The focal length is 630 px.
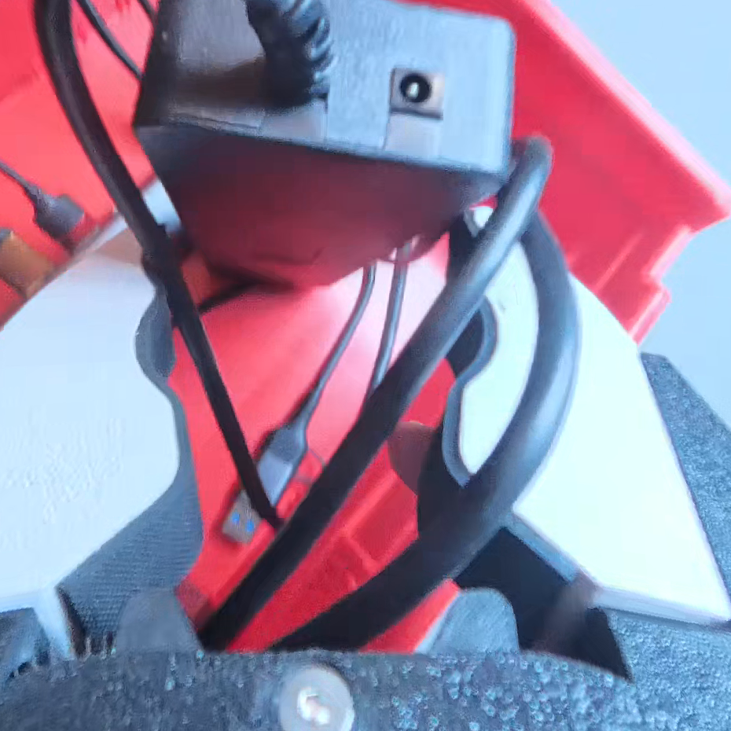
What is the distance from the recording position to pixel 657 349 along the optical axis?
0.30m

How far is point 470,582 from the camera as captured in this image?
79 millimetres

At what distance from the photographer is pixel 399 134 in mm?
74

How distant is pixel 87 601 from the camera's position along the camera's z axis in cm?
6.7

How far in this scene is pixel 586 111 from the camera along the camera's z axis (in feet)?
0.58

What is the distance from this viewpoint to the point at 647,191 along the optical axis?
0.611ft

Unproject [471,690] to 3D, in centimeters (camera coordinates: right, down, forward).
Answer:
(0.8, 2.5, 5.6)

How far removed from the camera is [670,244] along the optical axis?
186 millimetres

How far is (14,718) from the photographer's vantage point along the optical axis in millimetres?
52

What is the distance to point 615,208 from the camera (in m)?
0.20
